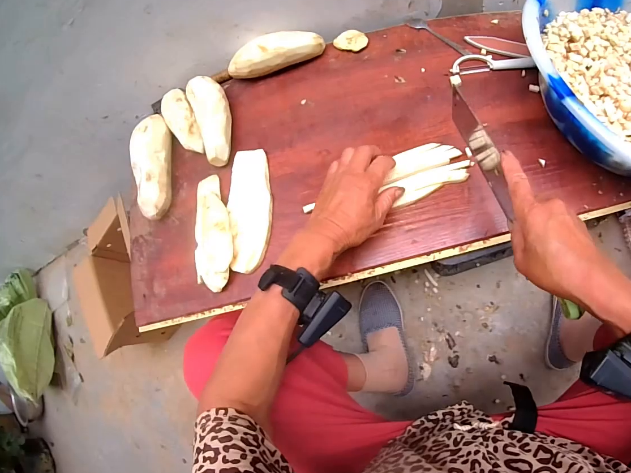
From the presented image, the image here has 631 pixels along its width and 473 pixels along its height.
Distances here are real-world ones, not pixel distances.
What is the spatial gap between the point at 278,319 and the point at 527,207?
251 millimetres

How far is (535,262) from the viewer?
245mm

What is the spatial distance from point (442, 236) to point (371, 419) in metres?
0.25

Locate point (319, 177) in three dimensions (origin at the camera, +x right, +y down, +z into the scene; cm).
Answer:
(0.5, -8.3, 49.2)

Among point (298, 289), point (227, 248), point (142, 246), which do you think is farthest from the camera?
point (142, 246)

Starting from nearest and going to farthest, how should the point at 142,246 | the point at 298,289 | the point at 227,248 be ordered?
the point at 298,289, the point at 227,248, the point at 142,246

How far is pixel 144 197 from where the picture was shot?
1.745 feet

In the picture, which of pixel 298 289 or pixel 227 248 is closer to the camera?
pixel 298 289

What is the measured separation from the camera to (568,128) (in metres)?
0.35

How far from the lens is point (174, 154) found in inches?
23.37

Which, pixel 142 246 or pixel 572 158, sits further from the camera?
pixel 142 246

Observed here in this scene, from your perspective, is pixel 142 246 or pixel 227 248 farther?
pixel 142 246

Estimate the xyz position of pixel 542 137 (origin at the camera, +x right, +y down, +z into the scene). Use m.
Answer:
(0.308, -0.146, 0.397)

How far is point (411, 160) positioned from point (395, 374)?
1.208 feet

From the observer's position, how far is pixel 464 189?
0.42 meters

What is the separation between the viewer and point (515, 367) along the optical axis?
0.58 metres

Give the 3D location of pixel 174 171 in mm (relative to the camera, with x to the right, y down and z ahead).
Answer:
(-260, -114, 586)

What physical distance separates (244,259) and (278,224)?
6.9cm

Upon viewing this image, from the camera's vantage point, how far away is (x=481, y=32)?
0.46 meters

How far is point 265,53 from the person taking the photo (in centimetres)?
51.1

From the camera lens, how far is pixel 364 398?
67.1 centimetres

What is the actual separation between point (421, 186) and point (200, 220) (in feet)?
1.08

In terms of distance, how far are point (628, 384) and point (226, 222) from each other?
0.51 meters
